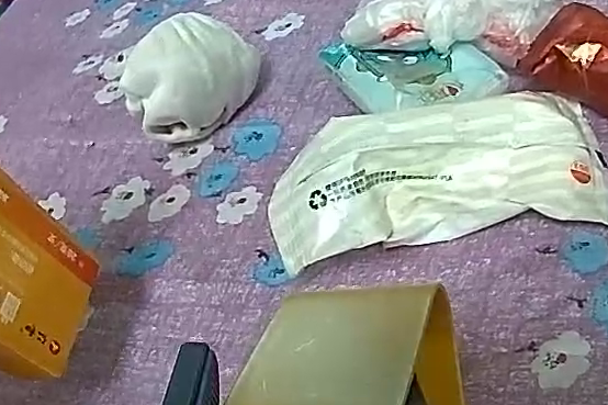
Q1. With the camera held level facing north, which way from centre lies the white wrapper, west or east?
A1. East

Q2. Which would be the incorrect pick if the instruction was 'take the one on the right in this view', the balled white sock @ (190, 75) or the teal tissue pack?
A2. The balled white sock

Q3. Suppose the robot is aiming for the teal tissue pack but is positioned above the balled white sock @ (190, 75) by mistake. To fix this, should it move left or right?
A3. Right

